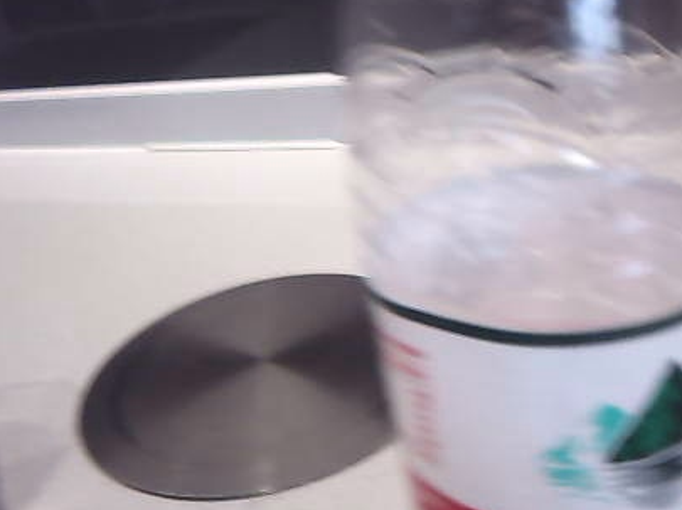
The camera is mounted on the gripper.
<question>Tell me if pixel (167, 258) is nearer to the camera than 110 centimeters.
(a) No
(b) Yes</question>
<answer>b</answer>
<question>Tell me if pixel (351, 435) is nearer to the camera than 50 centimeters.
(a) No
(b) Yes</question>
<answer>b</answer>
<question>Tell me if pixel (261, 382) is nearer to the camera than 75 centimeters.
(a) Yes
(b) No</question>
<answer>a</answer>
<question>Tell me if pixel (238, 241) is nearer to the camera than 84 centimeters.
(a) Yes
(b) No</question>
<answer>a</answer>
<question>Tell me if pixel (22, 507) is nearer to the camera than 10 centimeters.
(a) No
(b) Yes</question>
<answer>a</answer>
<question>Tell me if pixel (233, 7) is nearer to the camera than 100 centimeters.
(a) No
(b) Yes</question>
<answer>b</answer>
